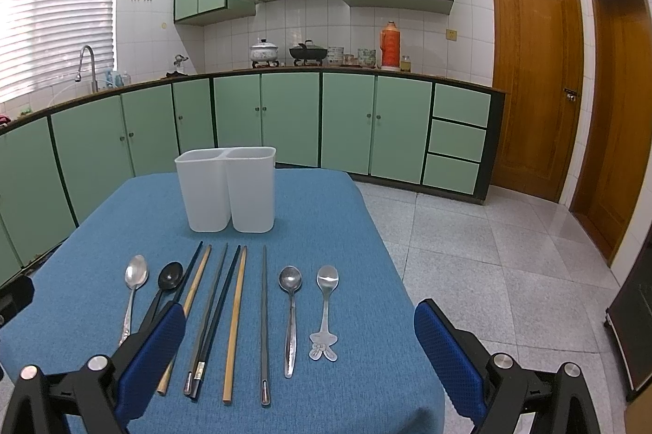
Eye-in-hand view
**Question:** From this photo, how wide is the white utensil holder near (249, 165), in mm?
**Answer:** 68mm

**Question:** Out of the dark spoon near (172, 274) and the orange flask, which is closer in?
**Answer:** the dark spoon

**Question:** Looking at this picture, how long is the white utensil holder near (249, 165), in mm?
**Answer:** 135mm

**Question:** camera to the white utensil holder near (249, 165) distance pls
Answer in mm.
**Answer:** 392mm

